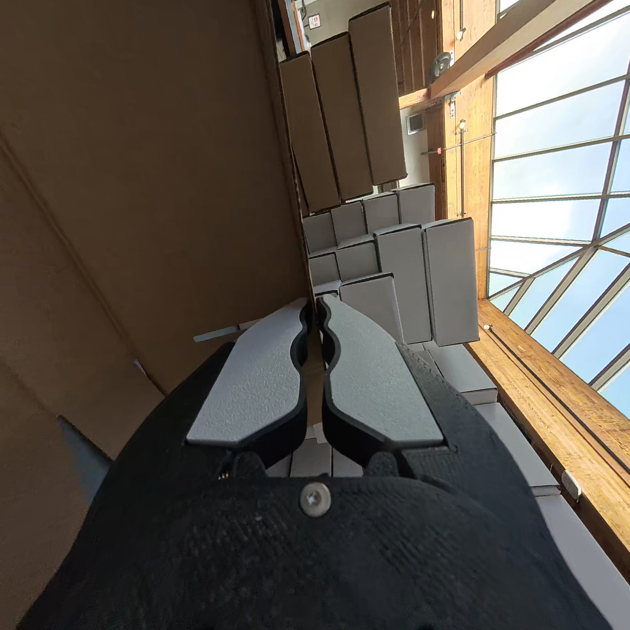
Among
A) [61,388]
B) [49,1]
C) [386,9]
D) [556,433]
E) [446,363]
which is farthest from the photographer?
[556,433]

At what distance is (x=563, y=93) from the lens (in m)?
4.386

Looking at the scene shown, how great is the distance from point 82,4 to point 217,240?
7.8 cm

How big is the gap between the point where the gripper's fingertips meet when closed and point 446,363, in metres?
0.326

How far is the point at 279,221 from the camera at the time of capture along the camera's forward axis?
4.54 inches

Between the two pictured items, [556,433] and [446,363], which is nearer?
[446,363]

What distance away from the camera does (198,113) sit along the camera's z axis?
9.6 cm

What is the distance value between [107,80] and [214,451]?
4.92 inches

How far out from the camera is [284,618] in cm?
3.7

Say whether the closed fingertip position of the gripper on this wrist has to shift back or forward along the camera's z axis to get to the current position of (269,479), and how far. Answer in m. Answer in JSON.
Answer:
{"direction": "back", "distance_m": 0.092}

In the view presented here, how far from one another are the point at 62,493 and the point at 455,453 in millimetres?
142

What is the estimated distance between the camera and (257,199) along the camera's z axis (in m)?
0.111

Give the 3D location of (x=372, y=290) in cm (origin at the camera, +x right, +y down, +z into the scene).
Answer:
(5.6, -2.4, 25.4)

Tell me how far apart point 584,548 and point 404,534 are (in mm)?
294

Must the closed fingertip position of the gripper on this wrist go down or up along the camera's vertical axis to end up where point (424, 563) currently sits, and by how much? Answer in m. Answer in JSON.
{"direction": "down", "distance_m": 0.047}

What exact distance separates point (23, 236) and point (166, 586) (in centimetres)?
13.0

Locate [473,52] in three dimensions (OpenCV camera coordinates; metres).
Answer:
(2.091, -3.468, 3.490)

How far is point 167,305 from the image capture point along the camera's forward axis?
0.131 metres

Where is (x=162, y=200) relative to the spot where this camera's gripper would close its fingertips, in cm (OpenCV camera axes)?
(-6.4, -4.0, -3.5)

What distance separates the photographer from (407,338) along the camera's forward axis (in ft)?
1.197

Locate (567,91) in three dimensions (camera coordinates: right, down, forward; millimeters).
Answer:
(4134, -3671, 4333)

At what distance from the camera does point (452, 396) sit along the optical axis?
0.075m

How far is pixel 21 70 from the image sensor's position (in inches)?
3.47

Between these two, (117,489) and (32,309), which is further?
(32,309)

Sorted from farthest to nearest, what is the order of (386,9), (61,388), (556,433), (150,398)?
1. (556,433)
2. (386,9)
3. (150,398)
4. (61,388)

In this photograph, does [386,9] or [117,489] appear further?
[386,9]

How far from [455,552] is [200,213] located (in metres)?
0.130
